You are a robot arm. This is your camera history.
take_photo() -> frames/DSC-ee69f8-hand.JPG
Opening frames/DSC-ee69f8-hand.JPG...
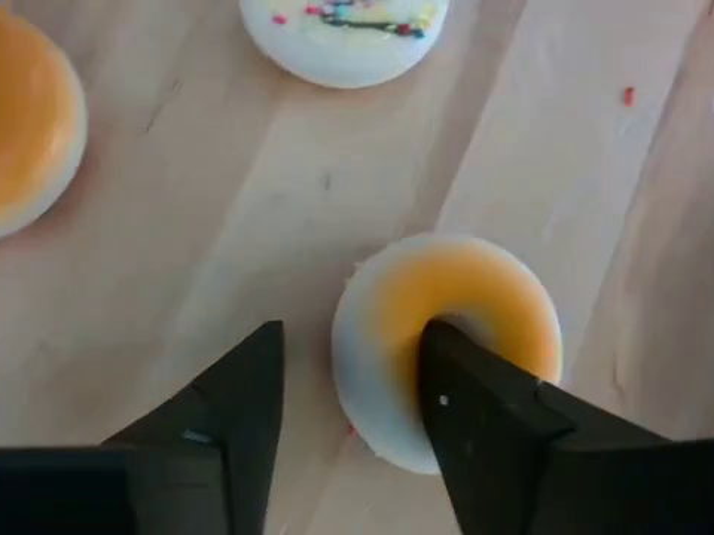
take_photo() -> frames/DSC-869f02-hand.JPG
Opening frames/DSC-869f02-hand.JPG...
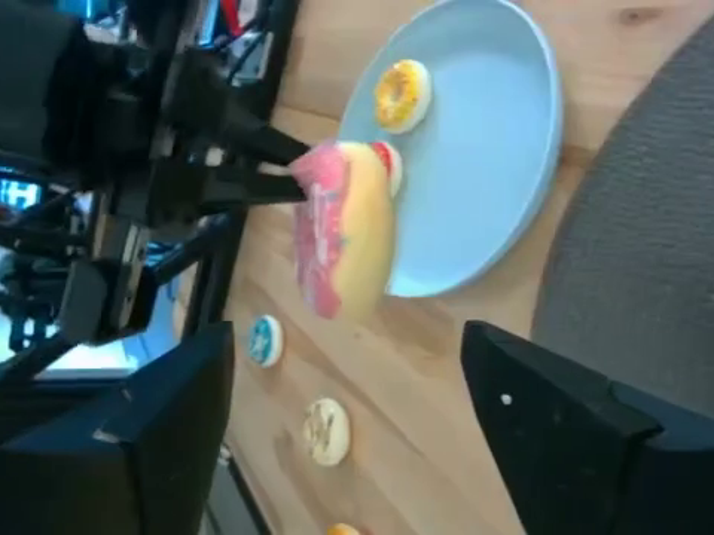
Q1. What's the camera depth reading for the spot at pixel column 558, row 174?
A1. 10.0 in.

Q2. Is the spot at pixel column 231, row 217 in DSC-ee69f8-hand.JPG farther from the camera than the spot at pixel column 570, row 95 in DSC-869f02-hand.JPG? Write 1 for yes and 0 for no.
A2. 0

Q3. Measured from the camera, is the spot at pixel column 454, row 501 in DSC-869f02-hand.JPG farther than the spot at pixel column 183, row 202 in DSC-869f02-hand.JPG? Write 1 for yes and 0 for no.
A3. 1

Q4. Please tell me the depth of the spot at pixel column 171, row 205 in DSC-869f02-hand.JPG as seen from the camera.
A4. 7.4 in.

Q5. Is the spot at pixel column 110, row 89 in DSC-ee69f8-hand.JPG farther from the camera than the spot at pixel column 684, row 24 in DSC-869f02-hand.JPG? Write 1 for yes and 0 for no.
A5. 0

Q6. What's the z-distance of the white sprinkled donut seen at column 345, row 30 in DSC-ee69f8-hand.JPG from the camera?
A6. 4.0 in.

